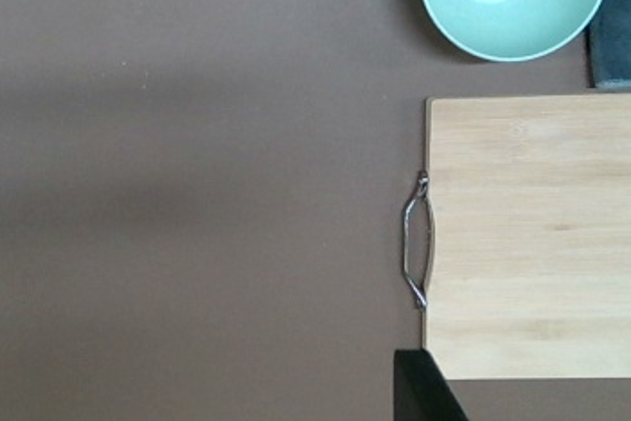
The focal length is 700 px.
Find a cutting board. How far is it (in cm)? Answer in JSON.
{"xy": [581, 249], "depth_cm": 55.7}
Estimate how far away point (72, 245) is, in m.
0.583
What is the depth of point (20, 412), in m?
0.610
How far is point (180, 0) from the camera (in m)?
0.548
